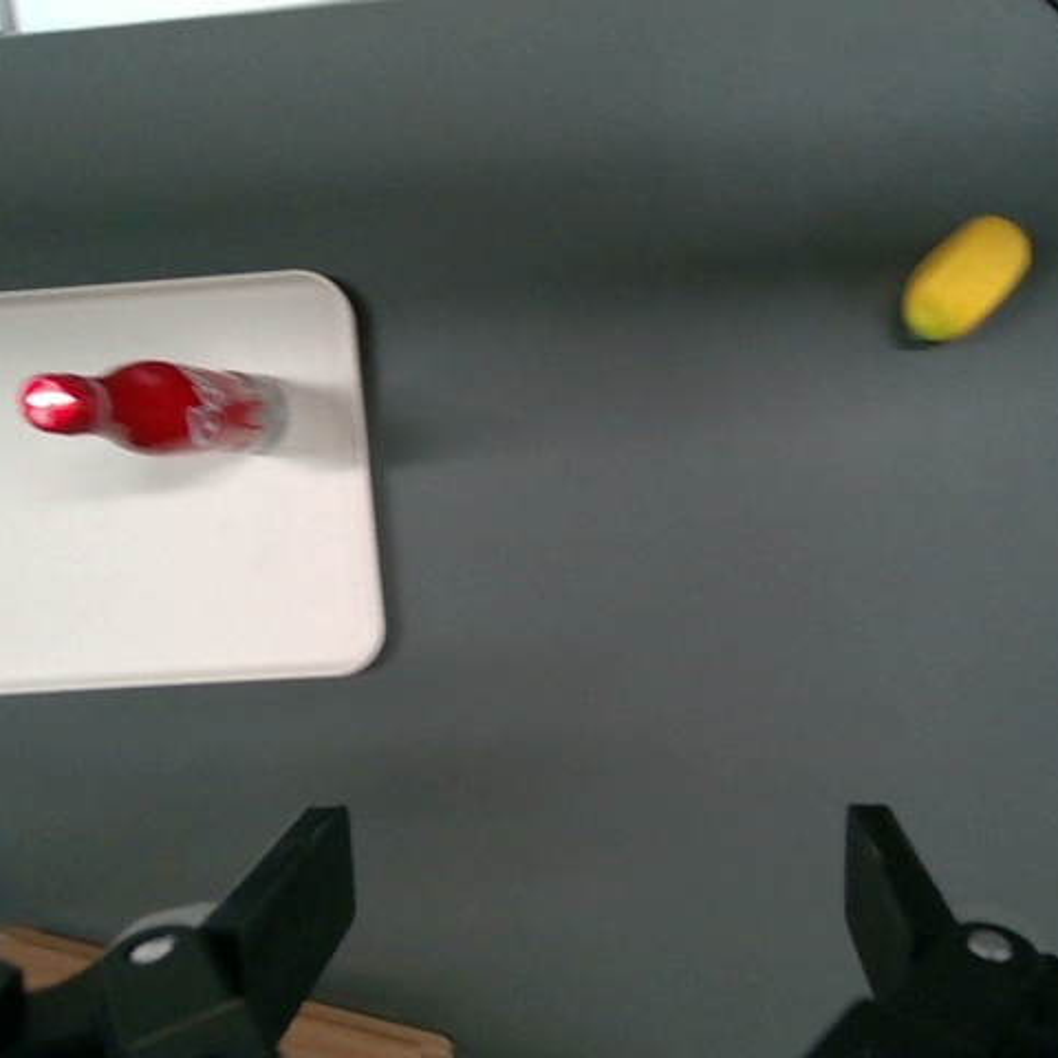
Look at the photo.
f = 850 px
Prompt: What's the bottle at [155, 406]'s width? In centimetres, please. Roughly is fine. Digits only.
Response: 5

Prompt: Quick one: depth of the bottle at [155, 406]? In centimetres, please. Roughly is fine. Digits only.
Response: 43

